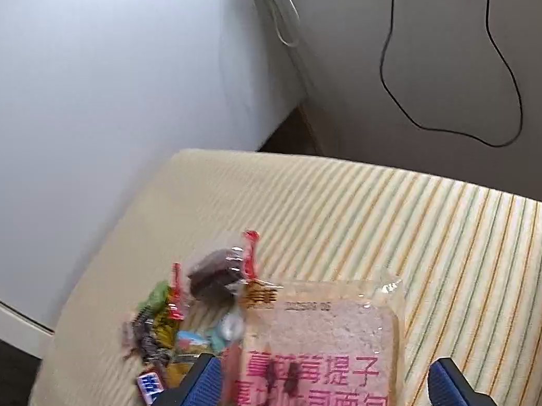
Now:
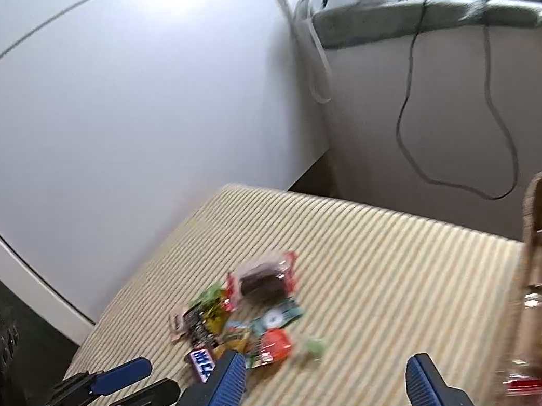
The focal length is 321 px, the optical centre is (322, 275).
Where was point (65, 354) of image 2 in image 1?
[29, 371]
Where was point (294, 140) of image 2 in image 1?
[261, 92]
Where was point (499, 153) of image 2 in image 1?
[502, 95]
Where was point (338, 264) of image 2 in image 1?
[315, 243]
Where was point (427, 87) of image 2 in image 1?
[413, 20]
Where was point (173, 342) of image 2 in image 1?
[123, 358]
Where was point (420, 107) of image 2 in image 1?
[407, 44]
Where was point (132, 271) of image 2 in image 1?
[85, 266]
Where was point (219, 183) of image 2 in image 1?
[174, 150]
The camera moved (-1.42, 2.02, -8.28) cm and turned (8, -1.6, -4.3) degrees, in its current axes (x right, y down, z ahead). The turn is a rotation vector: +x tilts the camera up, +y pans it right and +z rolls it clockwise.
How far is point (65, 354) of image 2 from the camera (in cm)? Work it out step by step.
Match in image 1: (29, 371)
Lens distortion: too large to triangulate
Depth by eye ≈ 35.7 cm
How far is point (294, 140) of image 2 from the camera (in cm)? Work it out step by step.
Match in image 1: (261, 92)
Lens distortion: too large to triangulate
Depth by eye ≈ 63.6 cm
